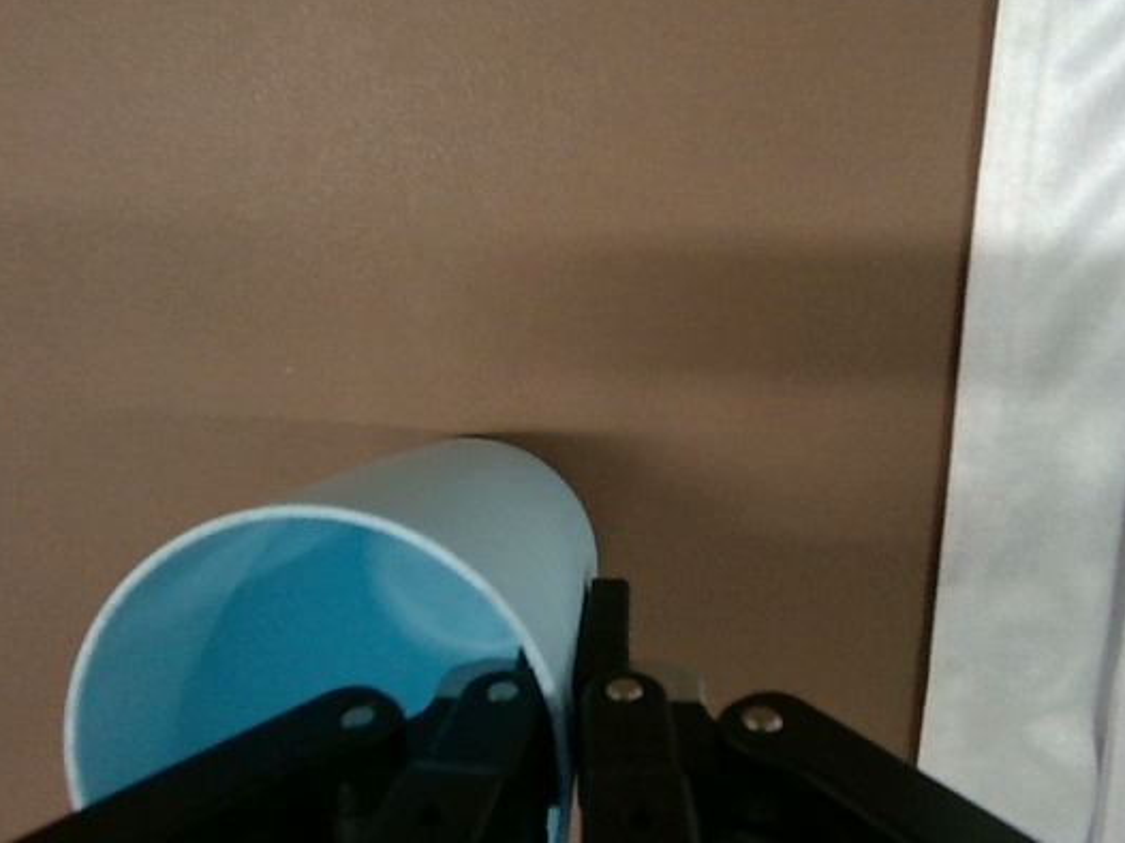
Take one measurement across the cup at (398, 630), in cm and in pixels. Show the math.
Actual size ≈ 7.3 cm
Edges: (102, 610), (573, 642)
Size in the image = √((573 - 102)² + (642 - 610)²) = 472 px
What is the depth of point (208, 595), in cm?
15.2
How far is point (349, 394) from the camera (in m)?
0.191
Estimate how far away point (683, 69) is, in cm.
17.8
